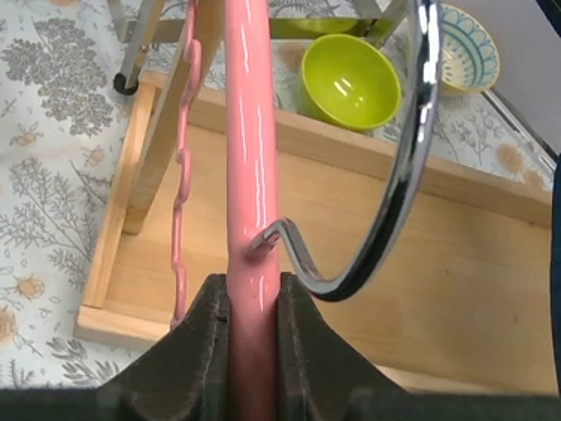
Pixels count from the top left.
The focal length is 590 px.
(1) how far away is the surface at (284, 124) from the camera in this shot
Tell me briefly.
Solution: The surface at (284, 124) has a depth from the camera of 556 millimeters.
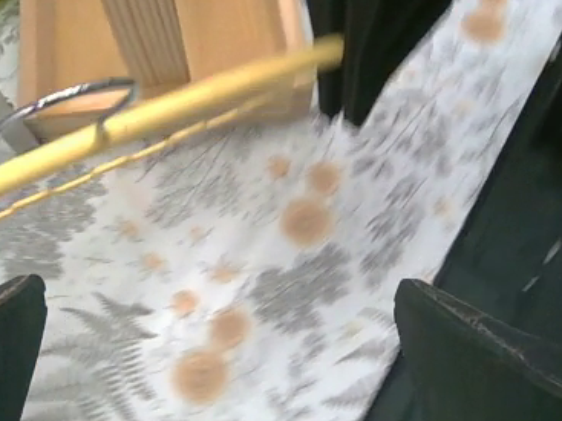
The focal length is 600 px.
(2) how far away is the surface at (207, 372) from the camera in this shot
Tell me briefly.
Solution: The surface at (207, 372) has a depth from the camera of 438 millimeters.
